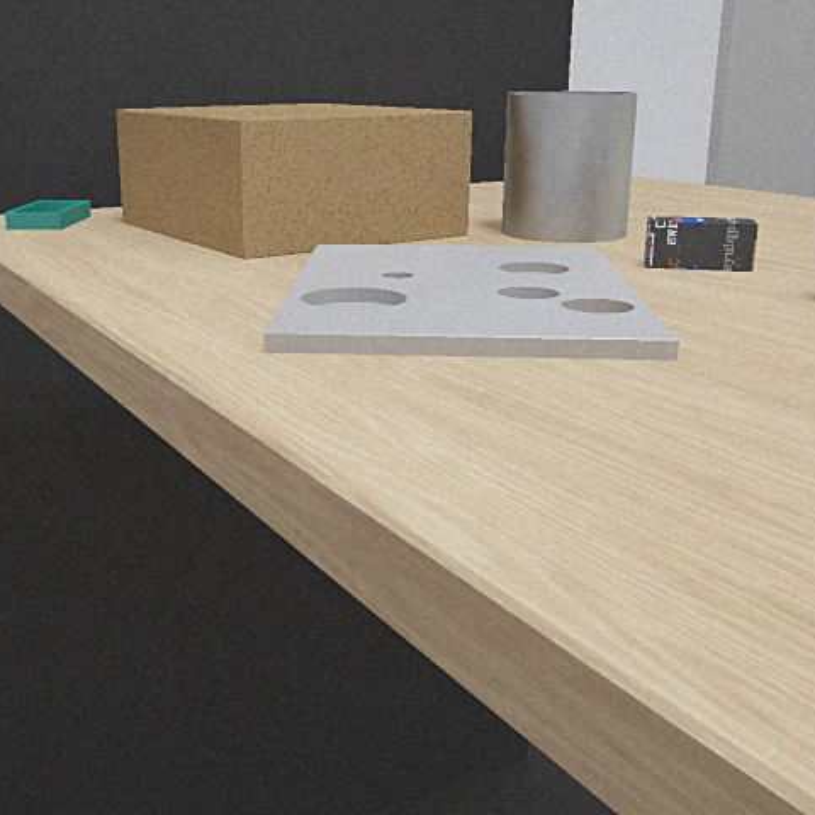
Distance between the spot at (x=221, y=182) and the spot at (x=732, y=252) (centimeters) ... 28.4 centimeters
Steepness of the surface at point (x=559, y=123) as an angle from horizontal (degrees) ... 90 deg
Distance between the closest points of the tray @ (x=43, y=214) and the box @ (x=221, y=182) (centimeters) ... 3.3 centimeters
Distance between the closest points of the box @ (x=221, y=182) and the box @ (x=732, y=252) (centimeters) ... 13.3 centimeters
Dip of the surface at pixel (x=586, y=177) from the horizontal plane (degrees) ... 90 deg
